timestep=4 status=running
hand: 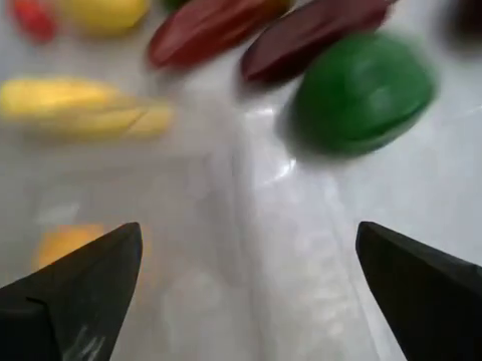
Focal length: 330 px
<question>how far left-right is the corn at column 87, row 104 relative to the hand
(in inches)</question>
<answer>4.2 left</answer>
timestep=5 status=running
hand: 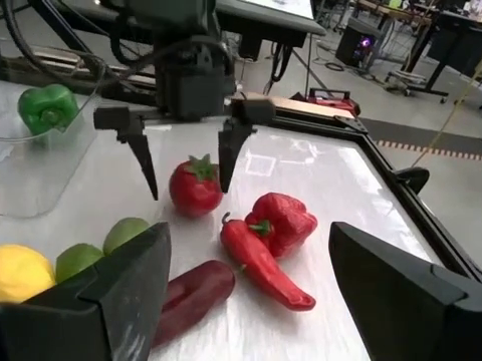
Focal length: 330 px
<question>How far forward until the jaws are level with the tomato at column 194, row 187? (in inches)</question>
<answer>9.6</answer>
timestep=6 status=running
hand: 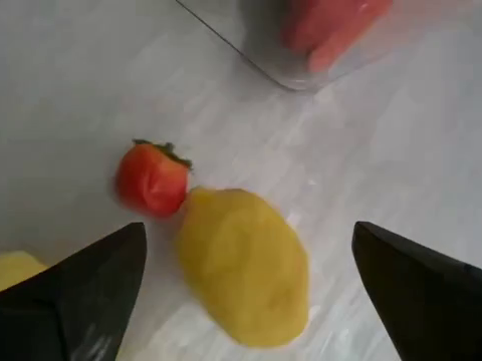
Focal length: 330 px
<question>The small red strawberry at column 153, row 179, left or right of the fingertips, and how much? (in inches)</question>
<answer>1.4 left</answer>
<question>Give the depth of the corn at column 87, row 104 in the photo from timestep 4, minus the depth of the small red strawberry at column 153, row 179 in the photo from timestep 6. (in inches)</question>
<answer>4.2</answer>
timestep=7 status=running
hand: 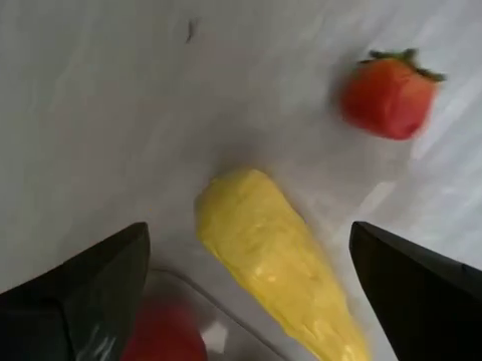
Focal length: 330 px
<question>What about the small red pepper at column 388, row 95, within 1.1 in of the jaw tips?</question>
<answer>No.</answer>
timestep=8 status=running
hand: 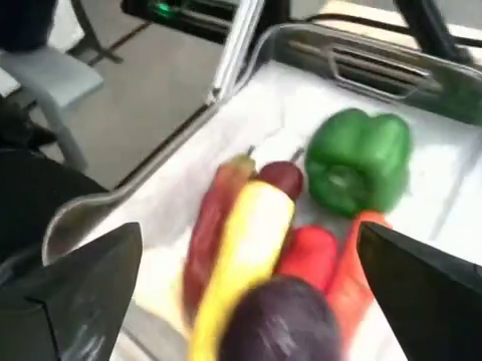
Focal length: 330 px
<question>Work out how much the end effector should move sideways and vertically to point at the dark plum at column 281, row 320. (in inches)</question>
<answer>0.6 right and 1.9 down</answer>
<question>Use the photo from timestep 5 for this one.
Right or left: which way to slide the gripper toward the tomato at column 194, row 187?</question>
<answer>left</answer>
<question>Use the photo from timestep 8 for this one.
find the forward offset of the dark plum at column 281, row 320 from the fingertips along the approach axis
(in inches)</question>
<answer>0.5</answer>
